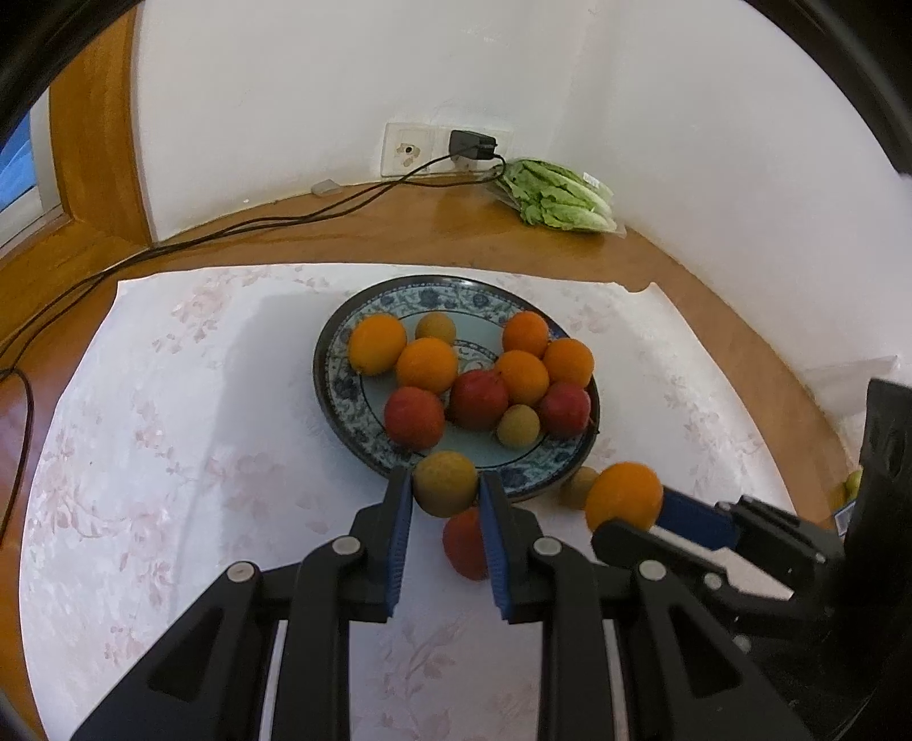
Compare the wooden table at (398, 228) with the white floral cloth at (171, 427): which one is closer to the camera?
the white floral cloth

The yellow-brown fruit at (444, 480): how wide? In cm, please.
2.1cm

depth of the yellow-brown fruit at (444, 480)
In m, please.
0.112m

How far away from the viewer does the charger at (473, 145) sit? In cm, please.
43.2cm

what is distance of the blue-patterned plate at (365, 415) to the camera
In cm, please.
18.2cm

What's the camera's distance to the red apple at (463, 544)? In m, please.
0.137m

